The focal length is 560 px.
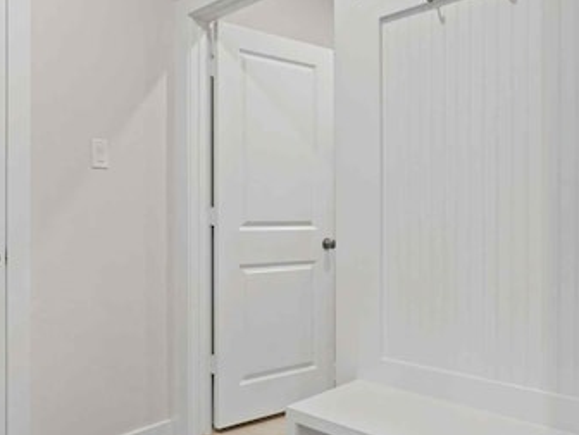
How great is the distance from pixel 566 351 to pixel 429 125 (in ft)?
2.27

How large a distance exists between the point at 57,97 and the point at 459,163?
1.47 metres

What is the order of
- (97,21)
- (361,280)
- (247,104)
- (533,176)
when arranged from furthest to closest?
1. (247,104)
2. (97,21)
3. (361,280)
4. (533,176)

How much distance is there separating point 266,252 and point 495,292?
4.44 ft

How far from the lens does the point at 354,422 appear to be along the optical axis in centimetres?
147

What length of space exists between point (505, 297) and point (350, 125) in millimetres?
702

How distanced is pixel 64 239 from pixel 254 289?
0.98 meters

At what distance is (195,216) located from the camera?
2496 mm

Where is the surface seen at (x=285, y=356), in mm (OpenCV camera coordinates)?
(-30, 705, 2872)

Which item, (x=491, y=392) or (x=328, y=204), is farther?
(x=328, y=204)

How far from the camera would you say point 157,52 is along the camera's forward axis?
249cm

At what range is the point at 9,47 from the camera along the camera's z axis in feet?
6.31

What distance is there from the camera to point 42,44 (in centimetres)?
204

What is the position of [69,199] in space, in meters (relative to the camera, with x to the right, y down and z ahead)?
(-0.87, -0.07, 2.13)

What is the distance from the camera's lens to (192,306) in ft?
8.17

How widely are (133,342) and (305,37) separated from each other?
186cm

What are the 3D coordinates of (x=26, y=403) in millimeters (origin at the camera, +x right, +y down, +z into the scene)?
(-971, 687, 1964)

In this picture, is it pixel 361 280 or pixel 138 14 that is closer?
pixel 361 280

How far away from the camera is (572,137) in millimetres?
1464

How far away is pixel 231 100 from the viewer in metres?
2.65

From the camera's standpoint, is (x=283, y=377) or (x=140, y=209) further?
(x=283, y=377)

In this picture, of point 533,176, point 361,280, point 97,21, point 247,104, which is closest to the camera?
point 533,176

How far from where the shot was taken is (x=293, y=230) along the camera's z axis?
2912 mm
